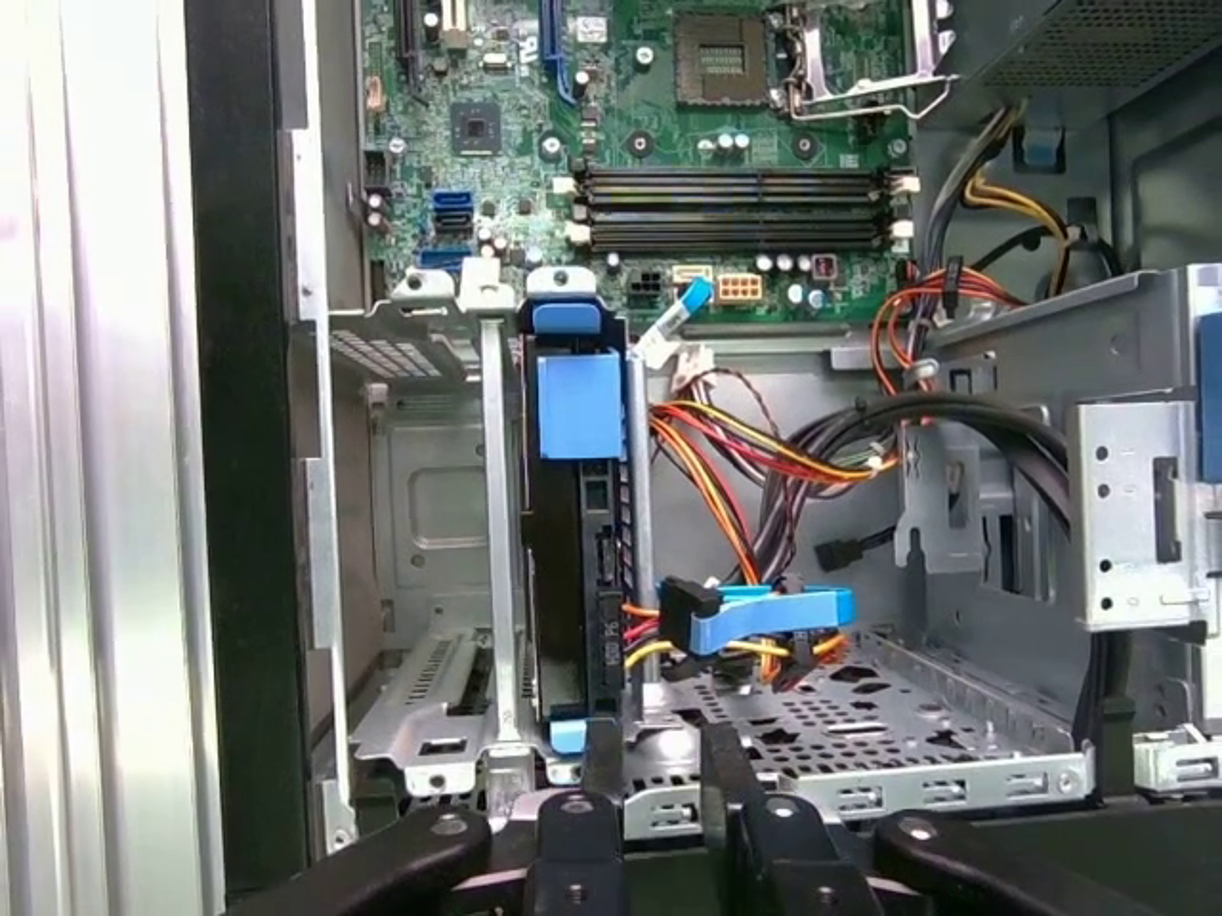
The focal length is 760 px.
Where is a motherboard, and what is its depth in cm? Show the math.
Pixel: (617, 138)
Opposite edges: (365, 164), (905, 164)
Apparent size = 905 - 365 = 540 px
Actual size ≈ 23.9 cm
Depth = focal length · actual size / apparent size = 760 · 23.9 / 540 = 33.6 cm
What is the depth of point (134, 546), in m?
0.331
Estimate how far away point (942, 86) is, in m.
0.319
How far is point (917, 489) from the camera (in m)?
0.301
